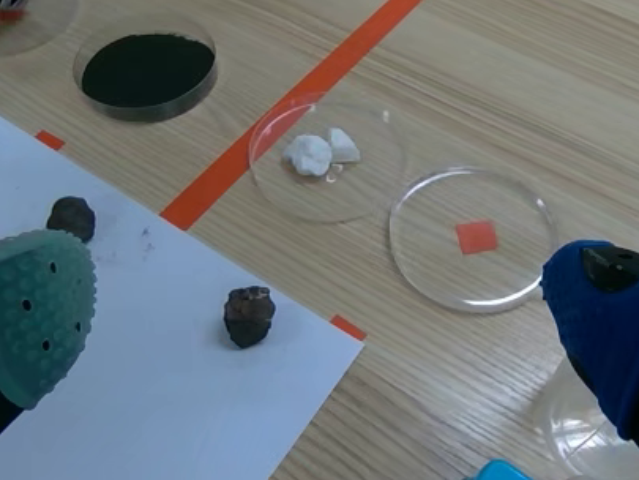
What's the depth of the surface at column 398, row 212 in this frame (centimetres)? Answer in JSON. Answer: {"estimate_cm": 34.3}
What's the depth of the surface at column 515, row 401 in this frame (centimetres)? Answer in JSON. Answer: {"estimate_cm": 28.1}
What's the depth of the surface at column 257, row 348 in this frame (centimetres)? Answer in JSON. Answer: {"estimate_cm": 30.7}
